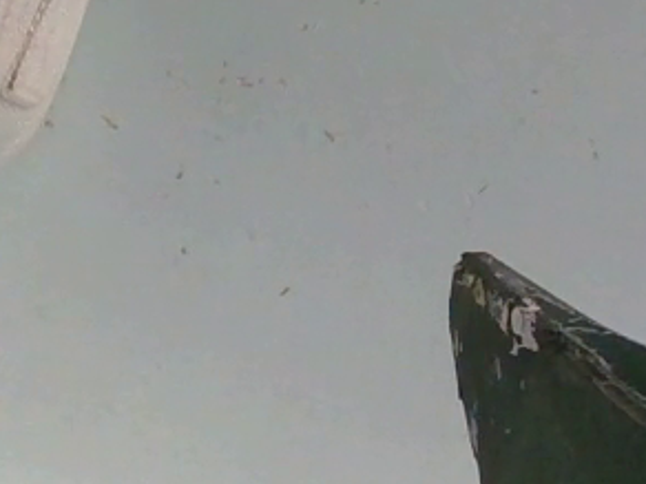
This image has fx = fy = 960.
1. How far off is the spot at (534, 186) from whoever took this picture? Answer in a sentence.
The distance between the camera and the spot at (534, 186) comes out to 281 mm.
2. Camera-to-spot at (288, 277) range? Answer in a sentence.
The spot at (288, 277) is at a depth of 275 mm.
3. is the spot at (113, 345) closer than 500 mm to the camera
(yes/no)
yes
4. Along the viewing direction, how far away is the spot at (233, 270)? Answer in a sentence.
The z-distance from the camera to the spot at (233, 270) is 273 mm.
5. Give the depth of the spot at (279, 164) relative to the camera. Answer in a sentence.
Measured from the camera, the spot at (279, 164) is 273 mm away.
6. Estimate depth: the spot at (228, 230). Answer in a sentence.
The camera sees the spot at (228, 230) at a depth of 272 mm.
